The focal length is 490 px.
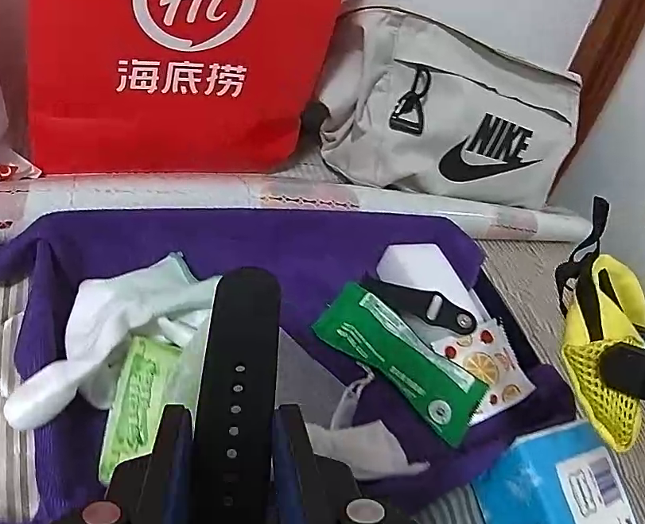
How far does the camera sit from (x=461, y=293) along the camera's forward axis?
359 millimetres

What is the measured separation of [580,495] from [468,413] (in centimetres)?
9.9

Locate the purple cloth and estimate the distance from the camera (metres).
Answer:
(238,239), 0.332 metres

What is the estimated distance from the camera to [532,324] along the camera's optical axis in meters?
0.434

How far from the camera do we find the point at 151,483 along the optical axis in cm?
8.2

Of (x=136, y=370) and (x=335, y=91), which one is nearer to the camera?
(x=136, y=370)

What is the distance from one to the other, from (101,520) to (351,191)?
350 mm

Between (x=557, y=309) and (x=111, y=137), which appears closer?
(x=111, y=137)

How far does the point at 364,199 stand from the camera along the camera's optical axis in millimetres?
396

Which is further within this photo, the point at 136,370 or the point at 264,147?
the point at 264,147

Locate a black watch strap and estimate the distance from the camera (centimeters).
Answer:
[229, 403], 12.3 centimeters

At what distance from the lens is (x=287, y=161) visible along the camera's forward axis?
0.473 m

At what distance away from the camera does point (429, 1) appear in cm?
49.8

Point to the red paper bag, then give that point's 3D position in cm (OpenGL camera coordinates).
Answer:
[190,6], at (-8.3, 17.7, -29.4)

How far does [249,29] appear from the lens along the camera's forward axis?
0.324m

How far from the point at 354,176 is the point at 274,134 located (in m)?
0.087

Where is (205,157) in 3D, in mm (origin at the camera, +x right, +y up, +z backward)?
(-95, 88, -392)

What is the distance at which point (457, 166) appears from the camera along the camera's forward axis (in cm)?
45.6

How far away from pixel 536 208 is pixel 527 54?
24.4cm

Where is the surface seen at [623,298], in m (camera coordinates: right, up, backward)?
(0.164, -0.016, -0.227)
